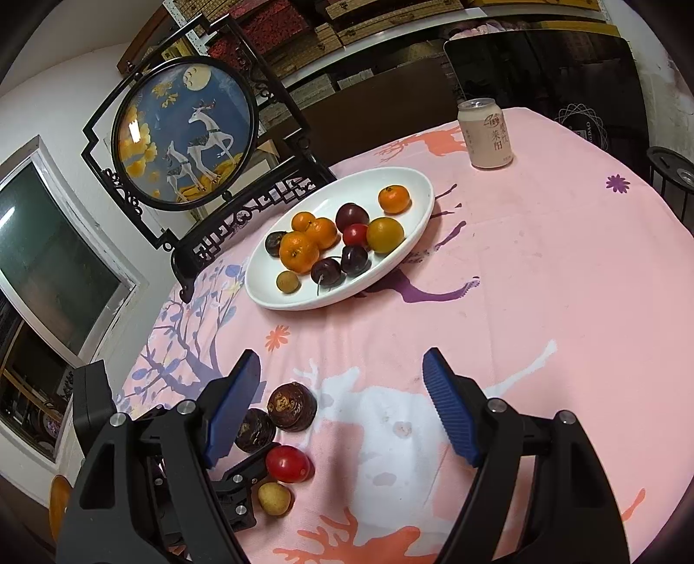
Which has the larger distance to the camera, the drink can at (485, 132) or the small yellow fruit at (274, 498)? drink can
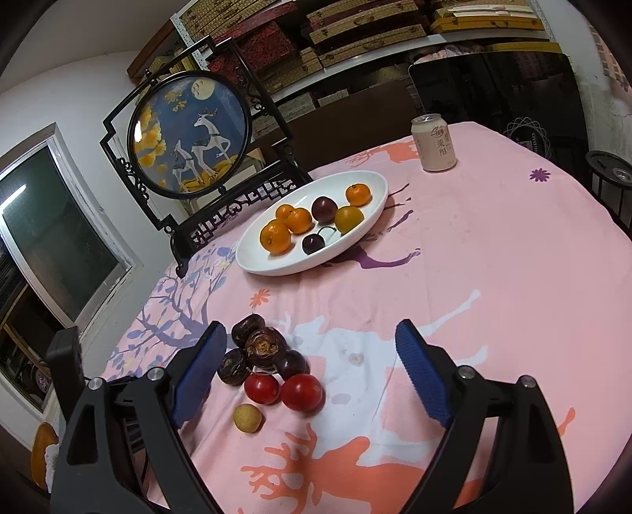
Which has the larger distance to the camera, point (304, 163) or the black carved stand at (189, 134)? point (304, 163)
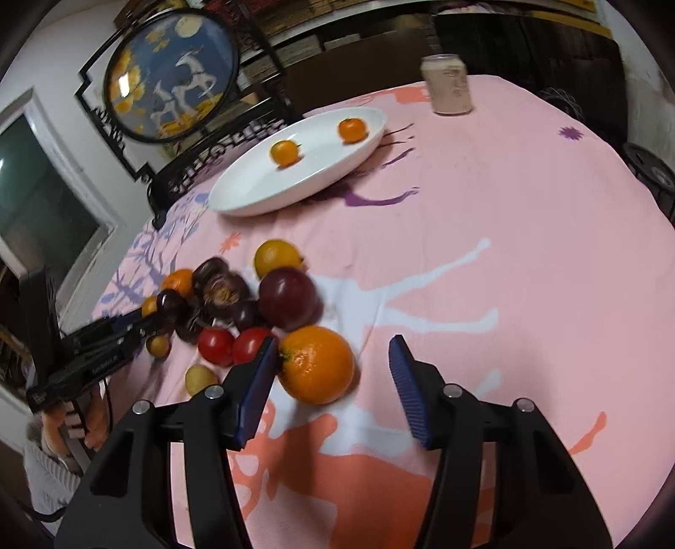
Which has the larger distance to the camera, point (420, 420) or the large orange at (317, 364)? large orange at (317, 364)
